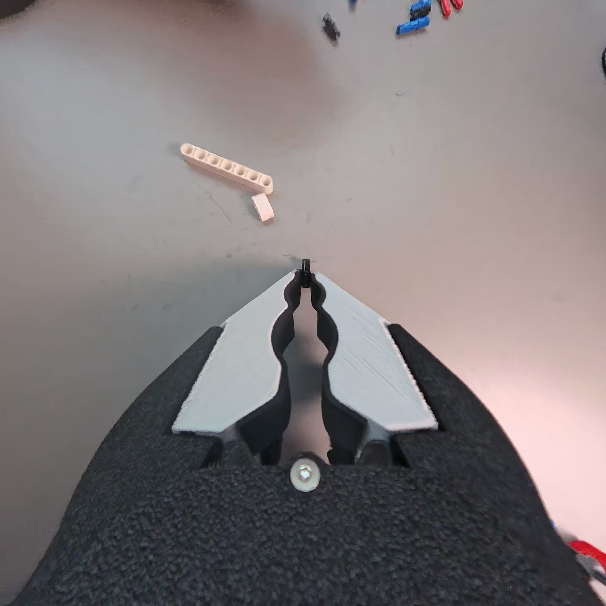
- depth from camera for the white beam located at 226,167
Measure in millimetres.
= 161
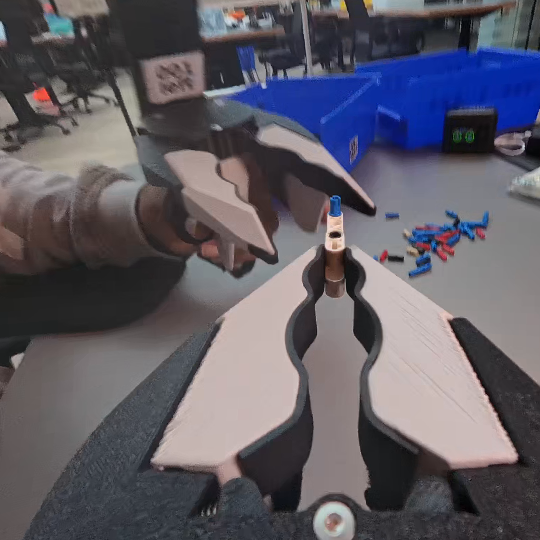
- depth from camera for the blue pin located at 335,201
Measure in millimetres.
= 155
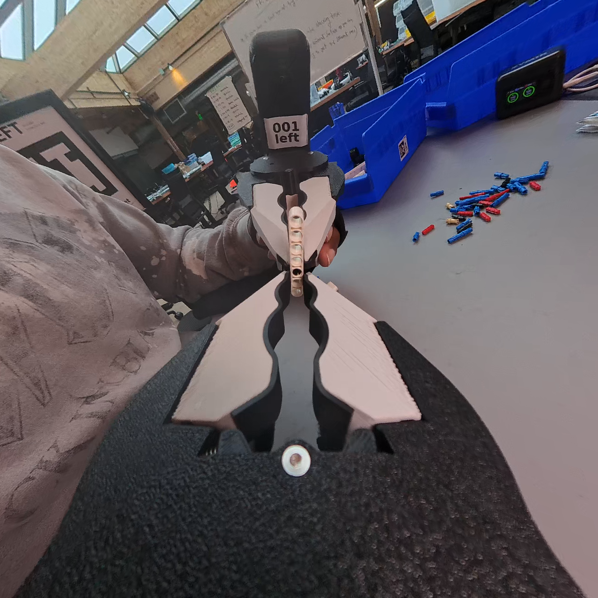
- depth from camera for the beam located at 296,239
Measure in millimetres.
= 132
